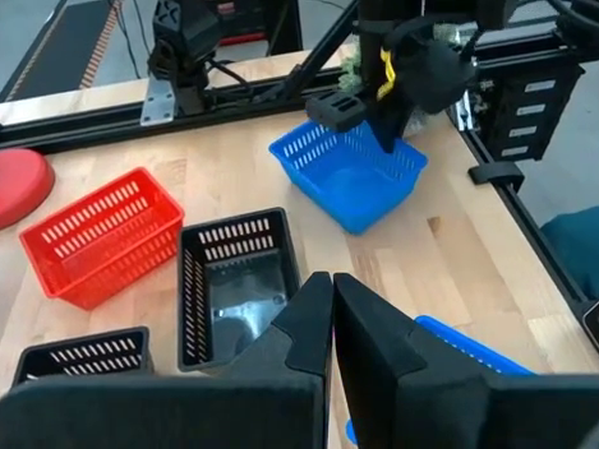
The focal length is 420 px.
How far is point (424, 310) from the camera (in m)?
0.389
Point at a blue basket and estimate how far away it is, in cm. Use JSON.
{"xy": [358, 180], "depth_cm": 50.8}
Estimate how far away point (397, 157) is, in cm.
47.2
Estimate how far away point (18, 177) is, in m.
0.553
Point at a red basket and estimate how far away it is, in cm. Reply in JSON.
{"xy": [105, 240], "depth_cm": 49.2}
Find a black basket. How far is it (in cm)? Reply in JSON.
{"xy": [238, 274], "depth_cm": 43.9}
